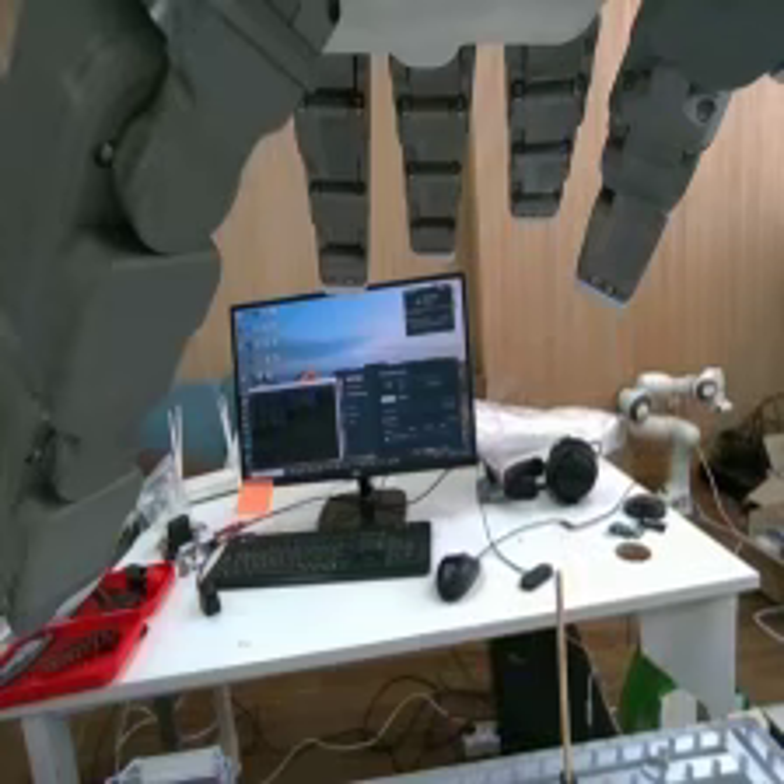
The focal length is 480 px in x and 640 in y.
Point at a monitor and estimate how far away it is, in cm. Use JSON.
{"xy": [372, 383], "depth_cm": 109.4}
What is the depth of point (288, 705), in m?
1.791
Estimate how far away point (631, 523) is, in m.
0.950
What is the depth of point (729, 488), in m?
2.810
